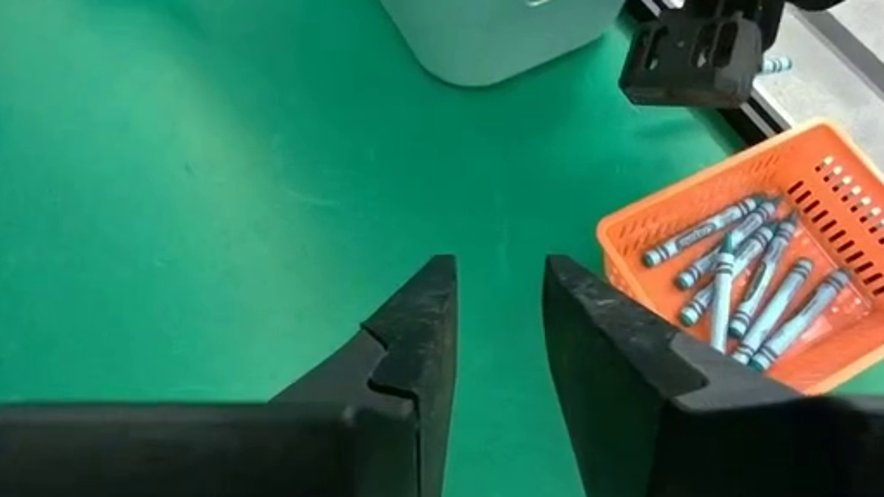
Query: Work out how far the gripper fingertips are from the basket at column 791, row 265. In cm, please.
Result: 28.1
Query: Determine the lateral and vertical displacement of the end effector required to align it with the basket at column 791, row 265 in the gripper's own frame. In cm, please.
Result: right by 18.2, down by 9.7
